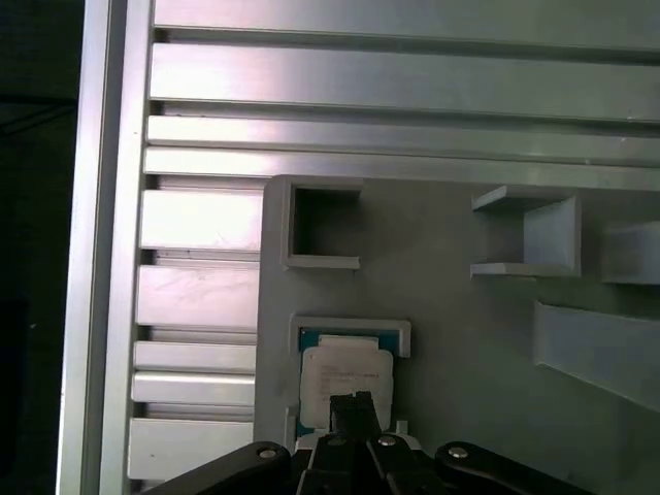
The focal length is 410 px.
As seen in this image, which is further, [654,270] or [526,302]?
[526,302]

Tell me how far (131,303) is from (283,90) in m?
0.14

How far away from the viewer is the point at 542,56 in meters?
0.23

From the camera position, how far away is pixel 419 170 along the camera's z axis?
0.717ft

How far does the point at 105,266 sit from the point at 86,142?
67 millimetres

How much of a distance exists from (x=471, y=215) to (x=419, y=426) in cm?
11.1

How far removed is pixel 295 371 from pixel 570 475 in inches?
5.92

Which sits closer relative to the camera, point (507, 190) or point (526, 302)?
point (507, 190)

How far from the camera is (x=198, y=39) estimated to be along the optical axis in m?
0.22

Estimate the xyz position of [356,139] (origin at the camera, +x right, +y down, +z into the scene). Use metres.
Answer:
(0.015, -0.060, 0.219)

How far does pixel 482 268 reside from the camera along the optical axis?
0.640 feet

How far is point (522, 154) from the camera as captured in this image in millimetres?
220

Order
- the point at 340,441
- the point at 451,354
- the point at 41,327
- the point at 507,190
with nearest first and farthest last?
the point at 340,441 < the point at 507,190 < the point at 451,354 < the point at 41,327

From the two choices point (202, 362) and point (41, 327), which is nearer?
point (202, 362)

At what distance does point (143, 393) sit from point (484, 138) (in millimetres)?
226

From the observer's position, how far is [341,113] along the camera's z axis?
8.67 inches

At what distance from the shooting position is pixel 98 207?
216 millimetres

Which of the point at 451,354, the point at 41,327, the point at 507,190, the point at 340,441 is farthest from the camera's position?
the point at 41,327

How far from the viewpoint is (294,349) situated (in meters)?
0.20

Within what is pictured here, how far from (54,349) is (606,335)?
1237 millimetres

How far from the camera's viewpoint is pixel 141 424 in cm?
21.2

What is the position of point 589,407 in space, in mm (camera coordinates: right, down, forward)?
(134, 80, 208)

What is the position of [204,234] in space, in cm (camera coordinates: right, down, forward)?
(-6.5, -0.9, 21.6)
